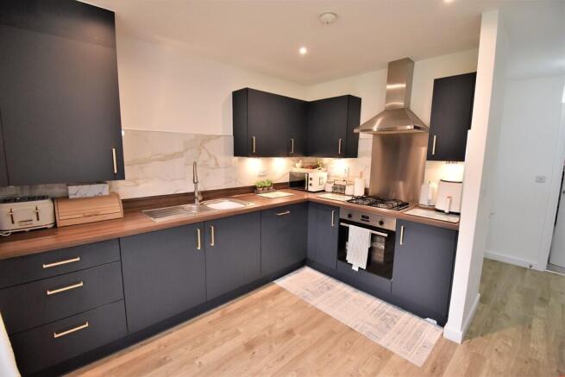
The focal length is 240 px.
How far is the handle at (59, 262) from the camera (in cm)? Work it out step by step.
Opposite edges: (42, 267), (80, 258)
Physical size ≈ 22.5 cm
Size in pixels = √((80 − 42)² + (267 − 258)²) = 39 px
Depth = focal length × physical size ÷ size in pixels = 240 × 22.5 ÷ 39 = 138.5 cm
